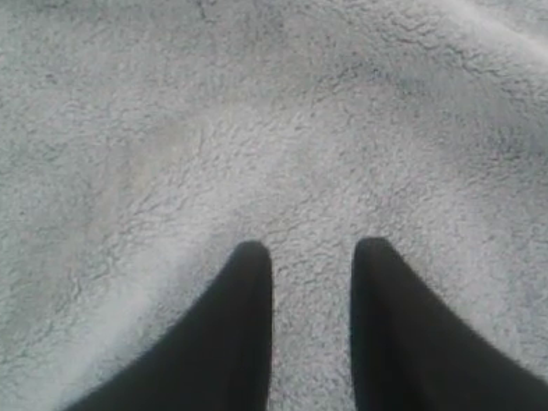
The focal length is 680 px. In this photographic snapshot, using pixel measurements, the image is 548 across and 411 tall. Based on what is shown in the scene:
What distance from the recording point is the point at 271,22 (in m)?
0.18

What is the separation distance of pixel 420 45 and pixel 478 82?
0.02 metres

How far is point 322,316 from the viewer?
0.550ft

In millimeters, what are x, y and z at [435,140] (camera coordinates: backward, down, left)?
(-169, -16, -40)

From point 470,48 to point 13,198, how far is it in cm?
12.2

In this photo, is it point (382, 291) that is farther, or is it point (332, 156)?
point (332, 156)

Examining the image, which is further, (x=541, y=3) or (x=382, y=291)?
(x=541, y=3)

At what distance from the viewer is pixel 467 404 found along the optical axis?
6.8 cm

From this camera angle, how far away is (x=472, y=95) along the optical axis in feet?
0.55

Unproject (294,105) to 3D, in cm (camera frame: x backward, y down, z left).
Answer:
(-17.4, -2.6, -0.5)

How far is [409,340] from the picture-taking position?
0.274 ft

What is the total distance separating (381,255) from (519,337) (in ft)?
0.23

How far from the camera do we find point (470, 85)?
0.17m

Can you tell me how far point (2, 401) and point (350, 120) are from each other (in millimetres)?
107

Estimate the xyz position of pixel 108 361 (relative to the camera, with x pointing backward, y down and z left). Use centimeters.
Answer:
(-17.1, 3.7, 3.9)

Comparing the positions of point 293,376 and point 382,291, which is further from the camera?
point 293,376

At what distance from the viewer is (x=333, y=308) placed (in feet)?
0.55

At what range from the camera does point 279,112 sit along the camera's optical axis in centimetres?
17.4

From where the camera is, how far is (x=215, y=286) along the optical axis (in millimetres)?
100
